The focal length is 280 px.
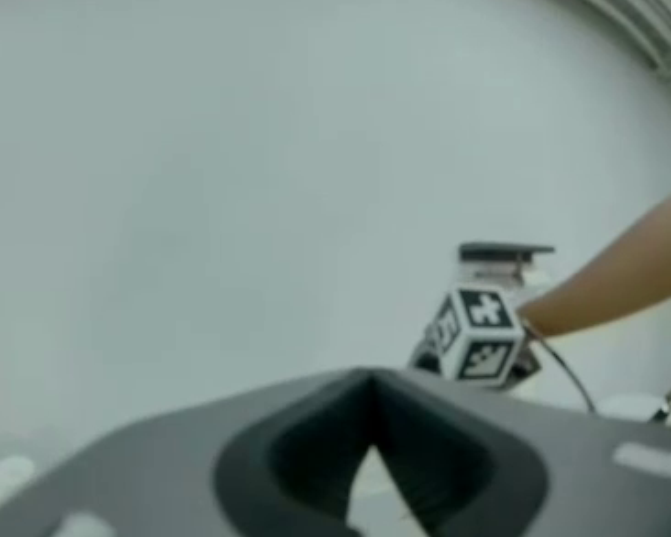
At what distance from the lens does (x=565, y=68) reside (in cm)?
79.5

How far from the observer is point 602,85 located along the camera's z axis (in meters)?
0.839

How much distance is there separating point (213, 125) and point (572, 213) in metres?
1.195

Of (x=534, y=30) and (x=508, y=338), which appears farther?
(x=534, y=30)

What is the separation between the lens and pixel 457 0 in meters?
0.714

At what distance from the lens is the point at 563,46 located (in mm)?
800

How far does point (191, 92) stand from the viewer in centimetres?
60.1

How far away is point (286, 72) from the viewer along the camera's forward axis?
0.635 metres

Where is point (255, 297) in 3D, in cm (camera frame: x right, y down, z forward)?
(-18.3, 6.9, 63.4)

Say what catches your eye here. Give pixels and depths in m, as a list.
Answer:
- black holder (508,252): 0.662 m

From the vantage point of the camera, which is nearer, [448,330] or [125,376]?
[448,330]

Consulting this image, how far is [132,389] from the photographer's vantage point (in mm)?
590

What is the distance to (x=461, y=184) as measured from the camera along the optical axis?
2.322 feet

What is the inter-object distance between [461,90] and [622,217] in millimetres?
952

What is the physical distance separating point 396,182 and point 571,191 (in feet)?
2.344

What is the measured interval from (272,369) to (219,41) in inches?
34.87

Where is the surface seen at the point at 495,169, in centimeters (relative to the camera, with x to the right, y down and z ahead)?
(49.1, -29.9, 72.6)
